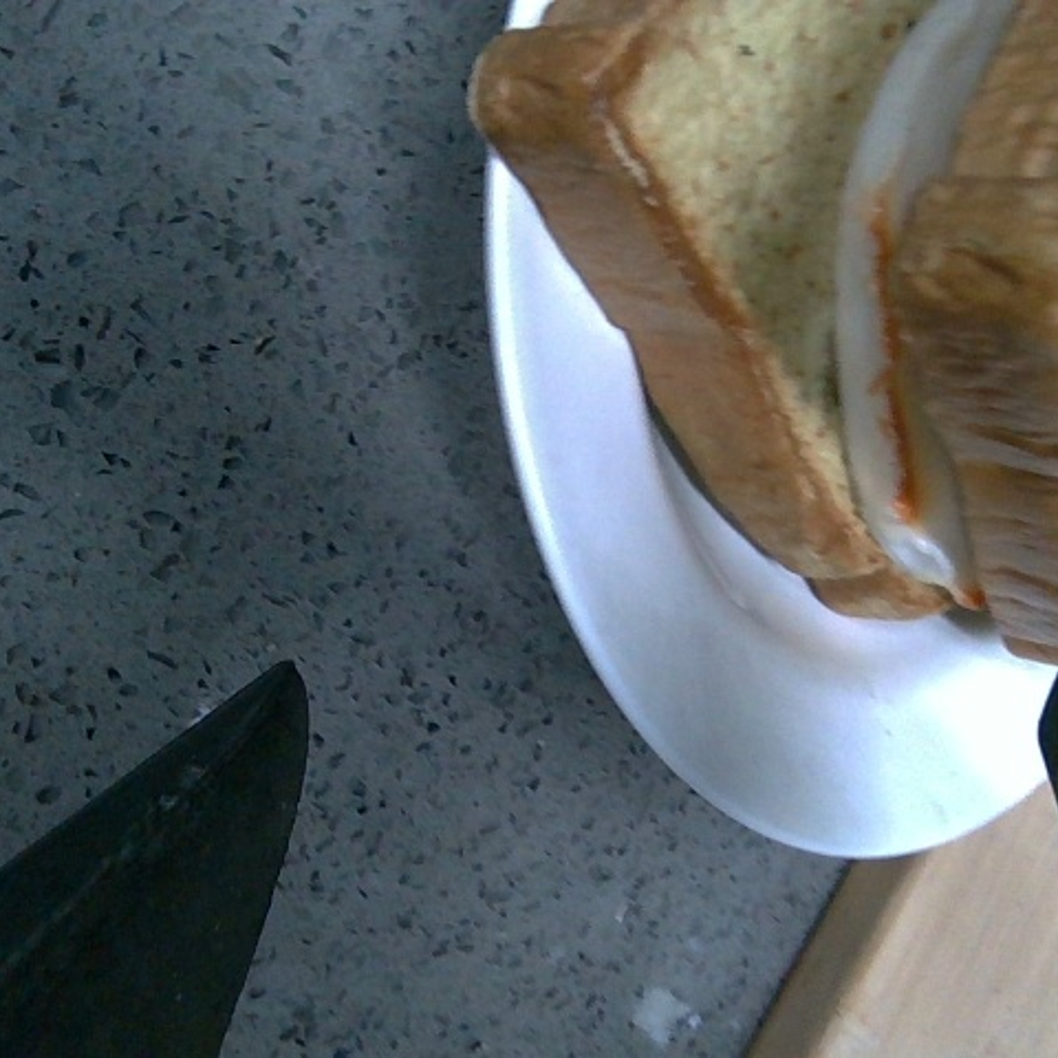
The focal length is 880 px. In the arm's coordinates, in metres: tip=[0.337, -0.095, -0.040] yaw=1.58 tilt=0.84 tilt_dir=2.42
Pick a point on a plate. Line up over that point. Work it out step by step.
Plate: pixel (845, 737)
Going straight down, the gripper lands at: (468, 669)
Gap right in the image ≈ 0.066 m
Gap up in the image ≈ -0.013 m
Image right, in the arm's axes = (cos(yaw), sin(yaw)) = (cos(1.58), sin(1.58)) = (-0.009, 1.000)
Image up, in the arm's axes = (-sin(yaw), cos(yaw)) = (-1.000, -0.009)
Move = gap right × image right + gap up × image up = 0.066 × (-0.009, 1.000) + (-0.013) × (-1.000, -0.009) = (0.012, 0.066) m
Goal = tip + move = (0.337, -0.095) + (0.012, 0.066) = (0.349, -0.029) m
Length of the move = √(0.012² + 0.066²) = 0.067 m
Lined up to begin with (within 0.02 m)? 0.067 ≥ 0.02, so no
